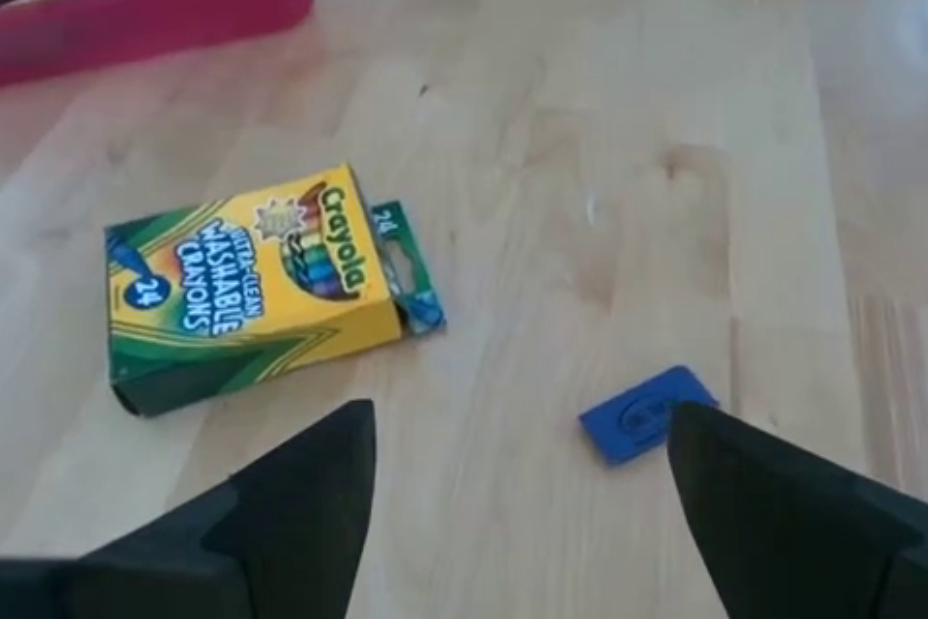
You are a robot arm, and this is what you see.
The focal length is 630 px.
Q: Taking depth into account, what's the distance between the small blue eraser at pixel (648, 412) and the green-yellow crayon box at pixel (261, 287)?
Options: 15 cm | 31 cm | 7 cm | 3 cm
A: 15 cm
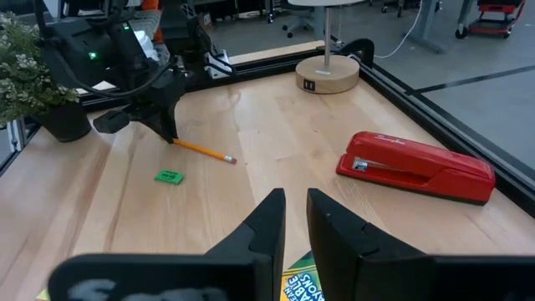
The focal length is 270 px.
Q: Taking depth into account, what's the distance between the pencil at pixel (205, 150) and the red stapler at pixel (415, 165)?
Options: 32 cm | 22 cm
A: 32 cm
